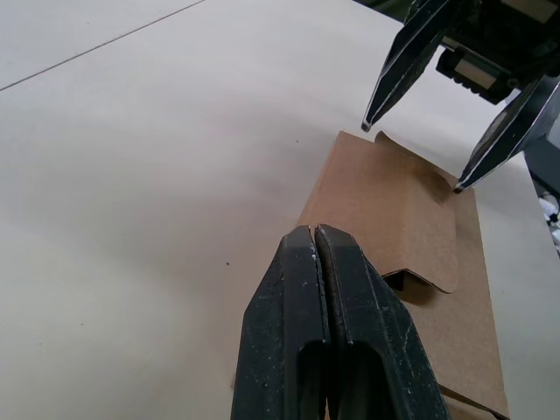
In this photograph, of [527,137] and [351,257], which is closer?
[351,257]

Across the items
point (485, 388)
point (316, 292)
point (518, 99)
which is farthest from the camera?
point (518, 99)

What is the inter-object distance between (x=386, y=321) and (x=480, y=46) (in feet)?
0.45

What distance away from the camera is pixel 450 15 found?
13.7 centimetres

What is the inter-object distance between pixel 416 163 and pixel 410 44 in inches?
1.80

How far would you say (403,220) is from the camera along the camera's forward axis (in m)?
0.11

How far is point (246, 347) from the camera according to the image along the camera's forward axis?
60 millimetres

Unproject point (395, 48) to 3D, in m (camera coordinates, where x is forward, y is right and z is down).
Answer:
(0.131, 0.044, -0.061)

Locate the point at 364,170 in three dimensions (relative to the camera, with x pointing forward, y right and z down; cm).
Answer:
(13.4, 3.3, -1.5)

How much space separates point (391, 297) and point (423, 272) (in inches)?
1.58

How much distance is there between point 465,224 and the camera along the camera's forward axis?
0.461ft

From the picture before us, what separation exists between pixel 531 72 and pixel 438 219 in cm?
7.5

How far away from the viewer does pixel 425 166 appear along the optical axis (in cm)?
14.3

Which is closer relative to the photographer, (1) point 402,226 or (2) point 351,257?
(2) point 351,257

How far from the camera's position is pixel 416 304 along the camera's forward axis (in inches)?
4.05

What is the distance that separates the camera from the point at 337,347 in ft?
0.19

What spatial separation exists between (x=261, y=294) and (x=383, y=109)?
106 millimetres

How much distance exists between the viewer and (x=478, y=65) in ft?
0.49

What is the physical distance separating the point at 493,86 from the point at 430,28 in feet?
0.14

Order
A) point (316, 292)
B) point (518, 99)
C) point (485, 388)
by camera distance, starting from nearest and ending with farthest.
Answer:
1. point (316, 292)
2. point (485, 388)
3. point (518, 99)

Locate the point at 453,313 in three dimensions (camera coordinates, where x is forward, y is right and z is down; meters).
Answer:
(0.106, 0.053, 0.033)

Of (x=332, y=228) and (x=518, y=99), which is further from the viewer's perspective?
(x=518, y=99)

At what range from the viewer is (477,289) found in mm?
119
